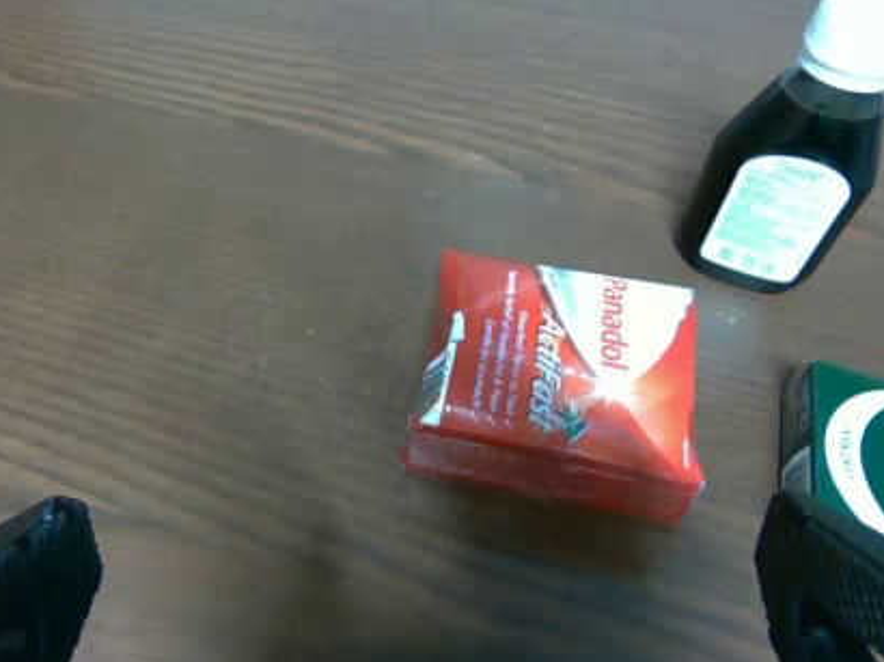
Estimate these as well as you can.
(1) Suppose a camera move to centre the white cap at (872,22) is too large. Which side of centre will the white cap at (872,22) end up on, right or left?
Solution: Left
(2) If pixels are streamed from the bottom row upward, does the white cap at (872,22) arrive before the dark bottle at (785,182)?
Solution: No
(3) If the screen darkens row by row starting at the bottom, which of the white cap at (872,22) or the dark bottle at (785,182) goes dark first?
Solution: The dark bottle
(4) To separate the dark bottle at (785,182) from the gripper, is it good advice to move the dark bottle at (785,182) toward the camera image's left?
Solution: No
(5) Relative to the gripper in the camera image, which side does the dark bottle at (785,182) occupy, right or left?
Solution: Right
